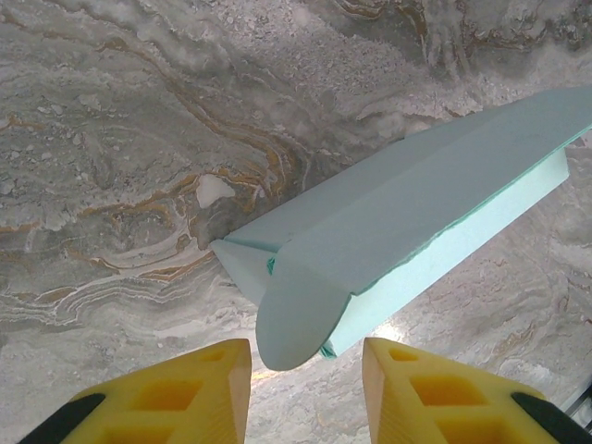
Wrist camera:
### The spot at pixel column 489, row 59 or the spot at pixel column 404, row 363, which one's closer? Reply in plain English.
Should be the spot at pixel column 404, row 363.

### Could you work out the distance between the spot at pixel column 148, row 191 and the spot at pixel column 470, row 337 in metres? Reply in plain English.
About 0.255 meters.

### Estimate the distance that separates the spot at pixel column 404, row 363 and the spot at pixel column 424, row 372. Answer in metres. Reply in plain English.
About 0.004 meters, straight-line.

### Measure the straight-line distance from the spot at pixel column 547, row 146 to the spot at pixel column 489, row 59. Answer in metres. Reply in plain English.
I get 0.229 meters.

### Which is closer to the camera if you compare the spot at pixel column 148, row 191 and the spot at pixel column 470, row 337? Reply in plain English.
The spot at pixel column 148, row 191 is closer to the camera.

